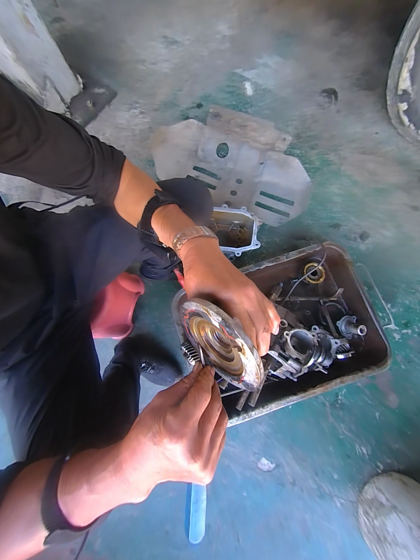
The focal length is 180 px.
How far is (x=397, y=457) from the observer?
596mm

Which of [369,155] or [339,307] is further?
[369,155]

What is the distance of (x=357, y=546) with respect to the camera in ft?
1.763

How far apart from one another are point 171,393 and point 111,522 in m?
0.749

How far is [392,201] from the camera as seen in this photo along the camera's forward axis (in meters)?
0.774

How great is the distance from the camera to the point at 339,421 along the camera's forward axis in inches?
24.50

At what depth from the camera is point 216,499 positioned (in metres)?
0.586

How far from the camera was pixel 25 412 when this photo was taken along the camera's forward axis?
0.967ft

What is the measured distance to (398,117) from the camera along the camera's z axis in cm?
76.3

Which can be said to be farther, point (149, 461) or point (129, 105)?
point (129, 105)

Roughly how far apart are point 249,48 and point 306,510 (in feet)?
6.266

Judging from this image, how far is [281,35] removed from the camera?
3.065 feet

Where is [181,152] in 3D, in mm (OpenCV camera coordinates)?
(-124, -560, 811)

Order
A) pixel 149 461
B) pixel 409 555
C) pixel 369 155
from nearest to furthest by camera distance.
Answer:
pixel 149 461, pixel 409 555, pixel 369 155

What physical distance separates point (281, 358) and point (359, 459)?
494 mm

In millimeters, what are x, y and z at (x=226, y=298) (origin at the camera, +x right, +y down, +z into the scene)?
(16, 18, 182)

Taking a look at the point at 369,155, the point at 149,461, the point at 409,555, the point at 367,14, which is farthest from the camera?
the point at 367,14

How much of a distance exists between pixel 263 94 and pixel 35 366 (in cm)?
131.6

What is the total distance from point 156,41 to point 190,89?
13.62 inches

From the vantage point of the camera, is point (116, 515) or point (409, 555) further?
point (116, 515)

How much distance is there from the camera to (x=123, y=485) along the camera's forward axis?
18.5cm

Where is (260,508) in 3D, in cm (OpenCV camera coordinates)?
(15.9, 71.7, 58.0)

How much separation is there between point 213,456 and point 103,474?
11.6cm
